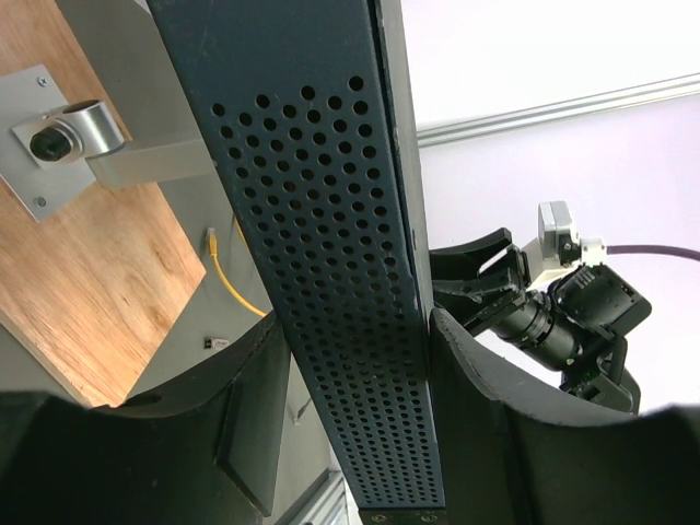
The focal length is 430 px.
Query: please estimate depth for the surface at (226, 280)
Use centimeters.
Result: About 56.7 centimeters
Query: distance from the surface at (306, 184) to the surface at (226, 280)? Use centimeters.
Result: About 49.4 centimeters
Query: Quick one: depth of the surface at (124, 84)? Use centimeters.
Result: About 45.9 centimeters
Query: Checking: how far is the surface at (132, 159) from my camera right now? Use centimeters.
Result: About 33.0 centimeters
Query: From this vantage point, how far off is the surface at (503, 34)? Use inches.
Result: About 32.6 inches
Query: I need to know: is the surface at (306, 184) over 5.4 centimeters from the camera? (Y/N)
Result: Y
